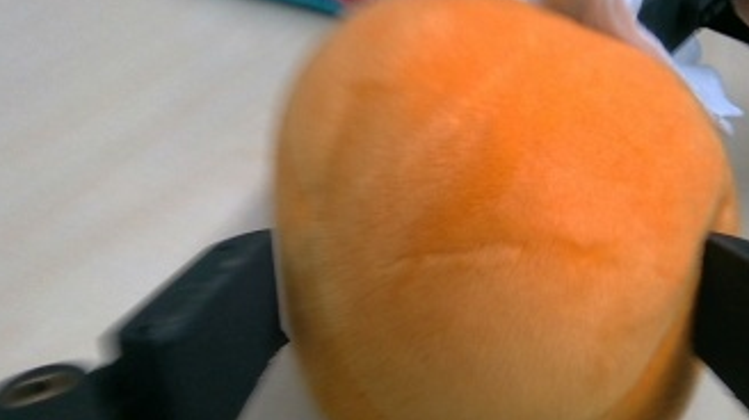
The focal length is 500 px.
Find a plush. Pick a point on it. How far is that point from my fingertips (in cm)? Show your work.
Where the fingertips would meet: pixel (480, 254), depth ≈ 11.4 cm
Plush: pixel (492, 245), depth ≈ 7.5 cm
Forward = object depth - fingertip depth = 7.5 - 11.4 = -3.9 cm
Right of the fingertips ≈ -0.1 cm
Down from the fingertips ≈ -0.4 cm
Total distance = sqrt(forward^2 + right^2 + down^2) = sqrt((-3.9)^2 + (-0.1)^2 + (-0.4)^2) = 3.9 cm
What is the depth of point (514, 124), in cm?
8.8
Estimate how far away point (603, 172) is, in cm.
8.1
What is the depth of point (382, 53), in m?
0.08
